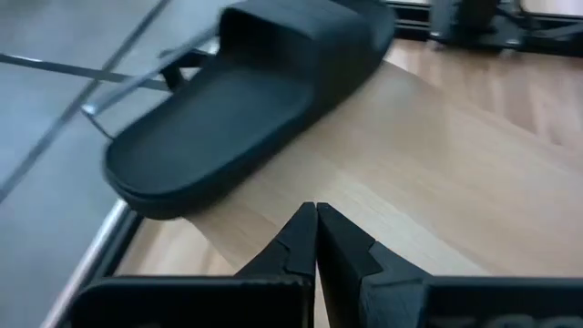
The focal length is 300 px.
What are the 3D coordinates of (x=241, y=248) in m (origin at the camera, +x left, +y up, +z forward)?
(0.031, -0.049, 0.177)

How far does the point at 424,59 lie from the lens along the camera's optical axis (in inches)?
17.84

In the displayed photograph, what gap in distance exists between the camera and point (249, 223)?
184mm

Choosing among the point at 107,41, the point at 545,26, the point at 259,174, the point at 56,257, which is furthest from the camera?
the point at 107,41

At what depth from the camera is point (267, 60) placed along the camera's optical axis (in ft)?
0.653

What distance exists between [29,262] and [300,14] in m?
1.585

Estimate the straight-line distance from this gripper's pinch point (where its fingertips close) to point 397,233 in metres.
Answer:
0.084

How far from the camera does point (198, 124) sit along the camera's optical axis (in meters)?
0.183

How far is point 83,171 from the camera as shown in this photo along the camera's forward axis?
1.437 m

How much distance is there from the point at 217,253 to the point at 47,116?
1909 mm

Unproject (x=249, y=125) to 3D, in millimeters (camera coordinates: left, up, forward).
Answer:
(27, 25, 179)

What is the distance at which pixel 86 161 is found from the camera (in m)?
1.466

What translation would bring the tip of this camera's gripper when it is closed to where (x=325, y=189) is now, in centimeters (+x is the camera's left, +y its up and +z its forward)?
(-1.1, 0.5, 8.3)

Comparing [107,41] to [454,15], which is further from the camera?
[107,41]

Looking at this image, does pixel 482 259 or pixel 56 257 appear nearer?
pixel 482 259

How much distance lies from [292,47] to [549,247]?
0.188m

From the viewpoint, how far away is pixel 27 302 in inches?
44.67

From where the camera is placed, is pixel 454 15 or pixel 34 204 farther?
pixel 34 204

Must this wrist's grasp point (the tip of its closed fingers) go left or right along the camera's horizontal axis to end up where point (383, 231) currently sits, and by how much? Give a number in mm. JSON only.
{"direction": "right", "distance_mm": 43}

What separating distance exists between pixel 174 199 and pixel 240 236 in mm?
46

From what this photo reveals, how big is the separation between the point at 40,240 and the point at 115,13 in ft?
5.655

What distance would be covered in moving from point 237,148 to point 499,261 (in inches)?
6.23

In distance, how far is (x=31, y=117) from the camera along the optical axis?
1.652 metres

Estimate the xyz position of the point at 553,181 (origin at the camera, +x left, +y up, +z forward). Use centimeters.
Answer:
(-16.1, -0.9, 18.1)

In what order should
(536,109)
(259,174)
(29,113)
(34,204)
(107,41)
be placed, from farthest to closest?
1. (107,41)
2. (29,113)
3. (34,204)
4. (536,109)
5. (259,174)

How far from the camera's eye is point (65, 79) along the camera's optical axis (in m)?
1.810

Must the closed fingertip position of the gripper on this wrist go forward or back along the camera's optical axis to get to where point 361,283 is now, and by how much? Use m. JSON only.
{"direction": "back", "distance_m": 0.050}
